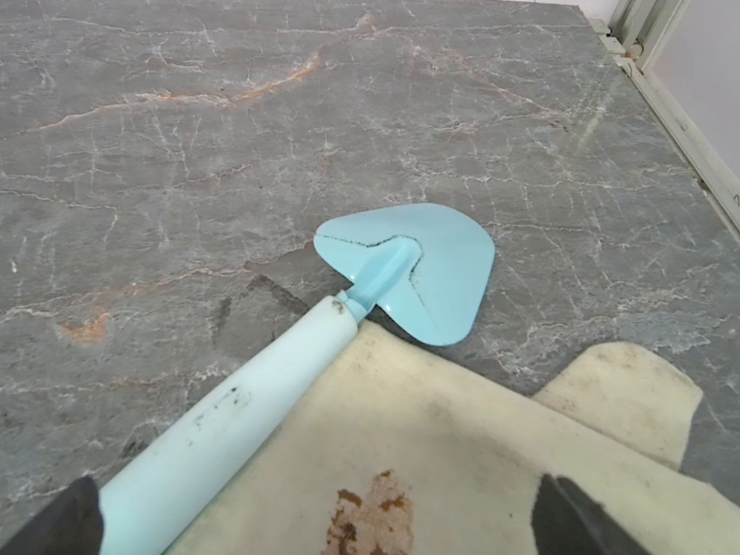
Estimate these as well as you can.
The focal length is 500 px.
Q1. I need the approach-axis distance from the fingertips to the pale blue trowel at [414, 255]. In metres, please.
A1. 0.118 metres.

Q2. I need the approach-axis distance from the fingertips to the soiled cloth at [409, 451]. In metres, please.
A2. 0.056 metres.

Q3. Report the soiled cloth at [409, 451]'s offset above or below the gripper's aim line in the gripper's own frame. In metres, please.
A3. 0.049 metres down.

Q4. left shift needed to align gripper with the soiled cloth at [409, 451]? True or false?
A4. False.

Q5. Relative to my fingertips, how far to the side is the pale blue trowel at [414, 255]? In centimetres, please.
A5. 3.9 centimetres to the right.

